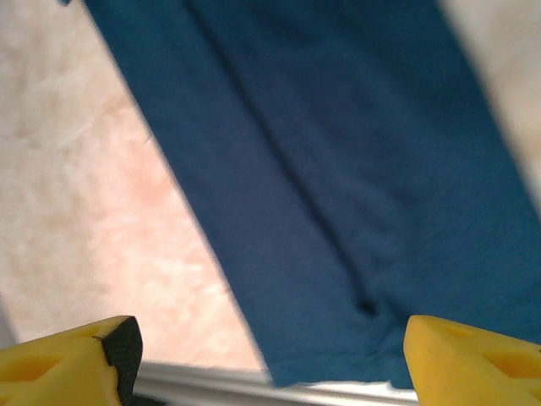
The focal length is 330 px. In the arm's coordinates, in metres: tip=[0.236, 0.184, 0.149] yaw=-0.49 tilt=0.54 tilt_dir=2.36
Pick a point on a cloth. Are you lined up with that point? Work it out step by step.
Cloth: at (327, 134)
Where the gripper would land: (380, 205)
Error right in the picture ≈ -0.036 m
Error up in the picture ≈ 0.042 m
Picture right, in the arm's axes = (cos(yaw), sin(yaw)) = (cos(-0.49), sin(-0.49)) = (0.882, -0.471)
Picture up, in the arm's axes = (-sin(yaw), cos(yaw)) = (0.471, 0.882)
Move = error right × picture right + error up × picture up = -0.036 × (0.882, -0.471) + 0.042 × (0.471, 0.882) = (-0.012, 0.054) m
New position = tip + move = (0.236, 0.184) + (-0.012, 0.054) = (0.224, 0.238) m
Length of the move = √((-0.012)² + 0.054²) = 0.055 m
Lined up (within 0.02 m)? 0.055 ≥ 0.02, so no
